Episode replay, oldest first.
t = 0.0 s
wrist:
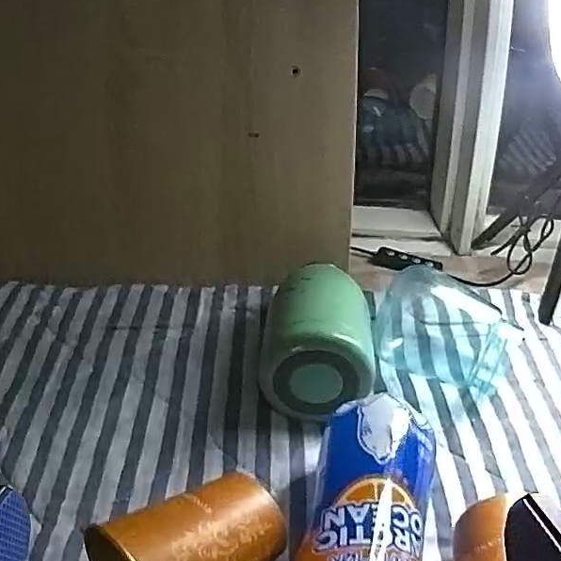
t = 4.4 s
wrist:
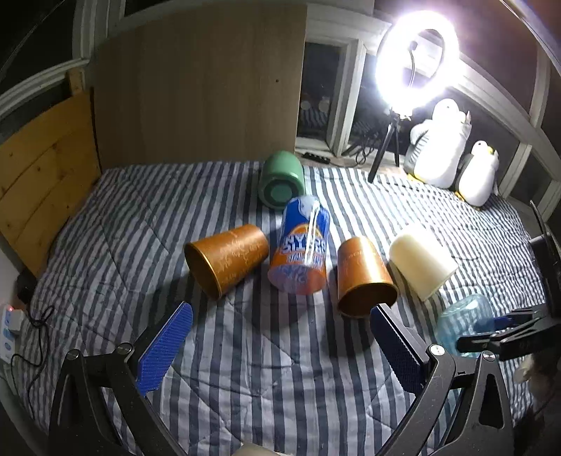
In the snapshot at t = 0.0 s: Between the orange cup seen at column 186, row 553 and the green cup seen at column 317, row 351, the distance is 6.5 inches.
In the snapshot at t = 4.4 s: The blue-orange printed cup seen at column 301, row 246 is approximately 2.4 inches in width.
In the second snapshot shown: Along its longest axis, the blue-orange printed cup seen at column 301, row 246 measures 5.2 inches.
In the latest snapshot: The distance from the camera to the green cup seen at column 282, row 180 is 13.1 inches.
